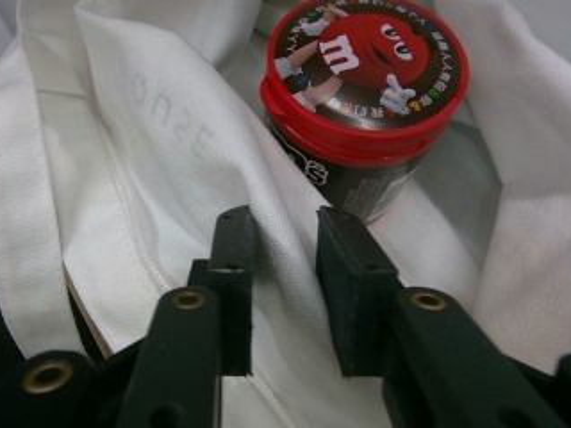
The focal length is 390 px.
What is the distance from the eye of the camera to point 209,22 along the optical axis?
177 mm

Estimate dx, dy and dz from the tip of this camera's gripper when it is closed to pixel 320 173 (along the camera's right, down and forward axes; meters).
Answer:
(0.013, -0.020, 0.023)

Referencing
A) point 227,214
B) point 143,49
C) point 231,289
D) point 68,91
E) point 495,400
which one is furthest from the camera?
point 68,91

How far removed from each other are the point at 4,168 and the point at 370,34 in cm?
14.0

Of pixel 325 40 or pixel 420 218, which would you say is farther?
pixel 420 218

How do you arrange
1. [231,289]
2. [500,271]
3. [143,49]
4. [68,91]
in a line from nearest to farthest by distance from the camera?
[231,289] < [143,49] < [500,271] < [68,91]

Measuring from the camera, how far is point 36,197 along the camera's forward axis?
0.14m

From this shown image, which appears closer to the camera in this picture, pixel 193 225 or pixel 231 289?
pixel 231 289

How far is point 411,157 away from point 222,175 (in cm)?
6.3

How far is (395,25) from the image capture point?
131 millimetres

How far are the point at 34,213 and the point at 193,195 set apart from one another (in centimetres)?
7.3

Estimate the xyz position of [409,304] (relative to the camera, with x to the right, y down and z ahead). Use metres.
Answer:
(0.021, 0.015, 0.068)

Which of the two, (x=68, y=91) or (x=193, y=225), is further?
(x=68, y=91)

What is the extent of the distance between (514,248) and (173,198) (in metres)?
0.12

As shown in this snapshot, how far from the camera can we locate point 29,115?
0.14m

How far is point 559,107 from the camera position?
136mm

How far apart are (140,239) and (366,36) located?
110mm

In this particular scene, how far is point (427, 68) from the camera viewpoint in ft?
0.40

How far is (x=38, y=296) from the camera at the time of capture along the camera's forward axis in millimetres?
147

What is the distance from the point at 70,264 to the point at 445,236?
161 millimetres

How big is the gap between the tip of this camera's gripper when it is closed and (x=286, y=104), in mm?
40

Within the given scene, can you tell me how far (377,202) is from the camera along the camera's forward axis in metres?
0.15

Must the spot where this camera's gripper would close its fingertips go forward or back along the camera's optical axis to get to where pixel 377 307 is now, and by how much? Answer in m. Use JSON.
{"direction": "back", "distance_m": 0.038}

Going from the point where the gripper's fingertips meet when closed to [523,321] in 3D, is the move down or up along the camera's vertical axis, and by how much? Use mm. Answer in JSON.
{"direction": "down", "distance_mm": 23}

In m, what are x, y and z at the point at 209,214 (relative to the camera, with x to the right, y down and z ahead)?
(-0.023, 0.000, 0.116)

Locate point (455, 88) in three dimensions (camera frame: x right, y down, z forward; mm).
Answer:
(51, -38, 122)

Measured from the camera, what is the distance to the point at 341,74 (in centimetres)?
12.0
